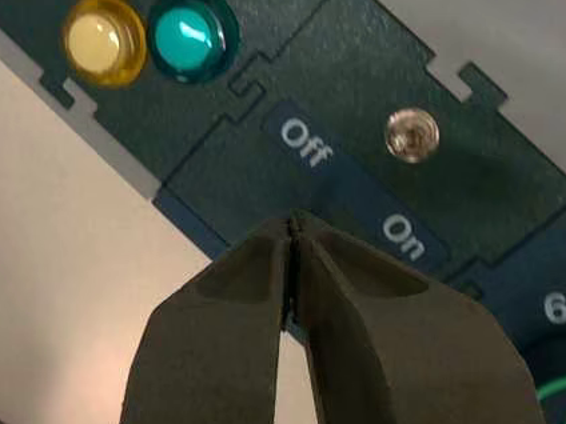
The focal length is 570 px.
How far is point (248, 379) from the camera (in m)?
0.070
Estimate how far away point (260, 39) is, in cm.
18.5
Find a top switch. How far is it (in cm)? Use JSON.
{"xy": [411, 135], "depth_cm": 18.0}
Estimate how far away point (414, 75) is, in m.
0.175
